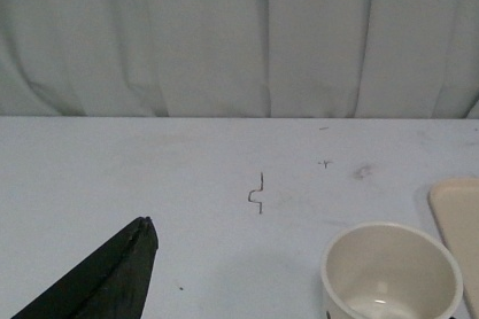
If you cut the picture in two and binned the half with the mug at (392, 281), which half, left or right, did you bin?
right
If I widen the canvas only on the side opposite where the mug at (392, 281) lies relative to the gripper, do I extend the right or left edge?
left
